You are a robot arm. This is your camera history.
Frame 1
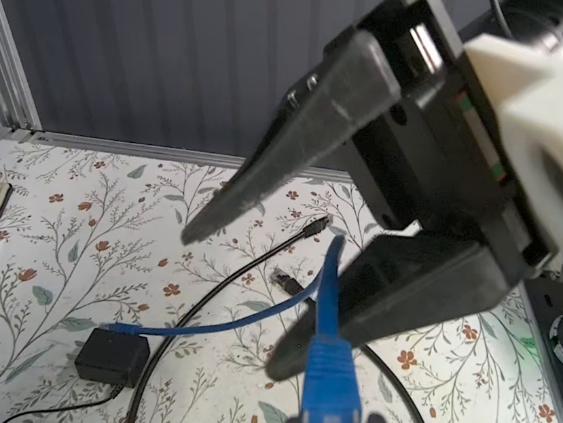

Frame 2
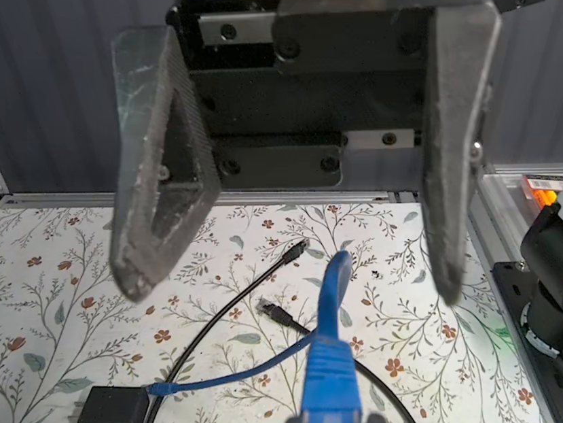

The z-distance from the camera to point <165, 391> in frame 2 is 46.0 cm.
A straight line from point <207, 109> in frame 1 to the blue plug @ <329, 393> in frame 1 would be 64.1 cm long.
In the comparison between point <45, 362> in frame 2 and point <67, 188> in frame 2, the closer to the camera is point <45, 362> in frame 2.
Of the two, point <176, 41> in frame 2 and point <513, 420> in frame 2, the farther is point <513, 420> in frame 2.
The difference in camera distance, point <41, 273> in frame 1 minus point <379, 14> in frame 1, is 37.6 cm.
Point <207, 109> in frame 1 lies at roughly 70.2 cm from the camera.
